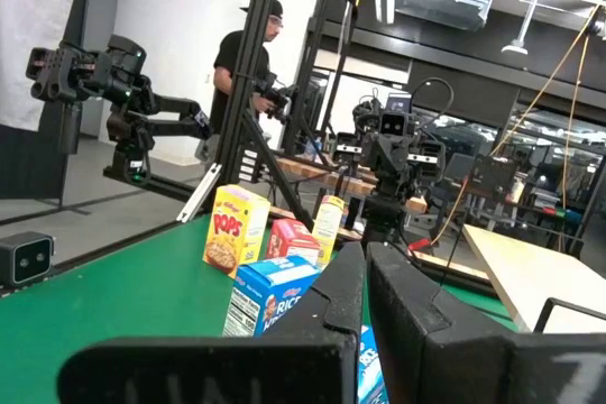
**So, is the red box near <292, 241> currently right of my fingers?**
no

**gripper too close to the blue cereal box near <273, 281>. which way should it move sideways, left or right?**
right

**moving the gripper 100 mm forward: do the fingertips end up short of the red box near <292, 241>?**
yes

